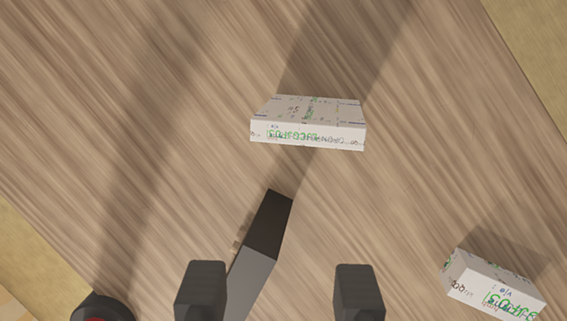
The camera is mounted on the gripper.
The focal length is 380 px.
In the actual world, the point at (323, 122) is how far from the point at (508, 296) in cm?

28.4 centimetres.

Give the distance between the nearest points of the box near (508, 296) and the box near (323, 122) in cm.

18.7 centimetres.

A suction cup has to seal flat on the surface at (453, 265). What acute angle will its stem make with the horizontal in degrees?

0°.

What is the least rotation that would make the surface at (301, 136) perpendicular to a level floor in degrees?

90°.

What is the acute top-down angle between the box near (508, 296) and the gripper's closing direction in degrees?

22°.

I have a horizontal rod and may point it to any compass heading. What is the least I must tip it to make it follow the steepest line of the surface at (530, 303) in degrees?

0°.

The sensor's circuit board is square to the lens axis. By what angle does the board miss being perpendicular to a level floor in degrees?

70°.

